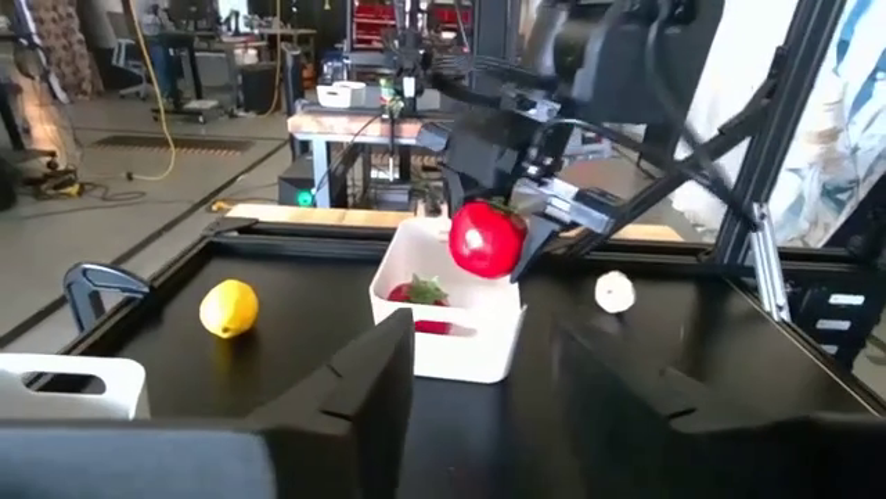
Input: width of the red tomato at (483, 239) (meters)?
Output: The red tomato at (483, 239): about 0.059 meters.
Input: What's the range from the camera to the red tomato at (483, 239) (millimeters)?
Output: The red tomato at (483, 239) sits about 348 millimeters away.
